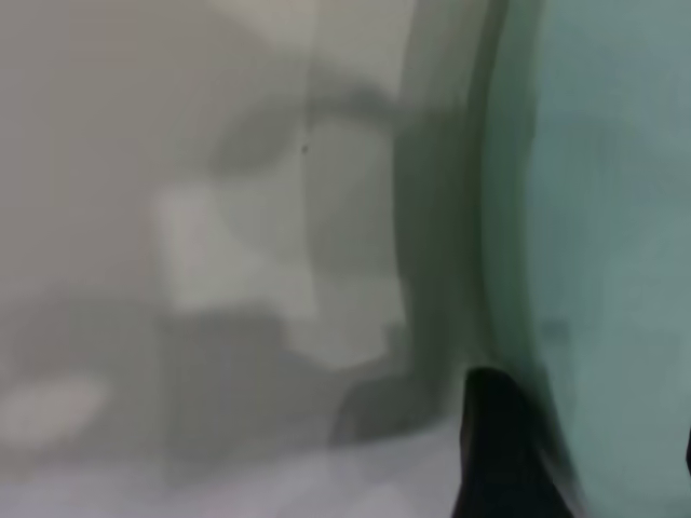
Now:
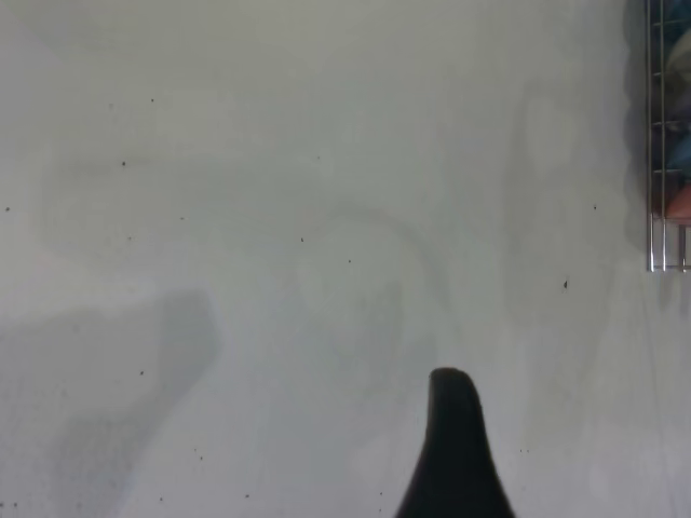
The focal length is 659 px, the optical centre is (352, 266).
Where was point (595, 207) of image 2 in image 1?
out of view
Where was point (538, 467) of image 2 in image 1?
out of view
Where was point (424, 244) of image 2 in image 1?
out of view
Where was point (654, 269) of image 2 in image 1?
out of view
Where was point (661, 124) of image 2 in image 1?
out of view
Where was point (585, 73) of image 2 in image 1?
out of view
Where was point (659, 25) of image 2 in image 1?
out of view
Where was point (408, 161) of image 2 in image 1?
out of view
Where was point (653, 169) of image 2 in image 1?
out of view
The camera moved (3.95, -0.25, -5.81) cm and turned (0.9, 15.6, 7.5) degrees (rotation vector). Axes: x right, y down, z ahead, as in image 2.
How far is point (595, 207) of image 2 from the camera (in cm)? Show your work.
Same point in image 1: out of view, so can't triangulate
Depth by eye ≈ 42.2 cm
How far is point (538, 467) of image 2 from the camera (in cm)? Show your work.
Same point in image 1: out of view, so can't triangulate
Depth by eye ≈ 37.0 cm
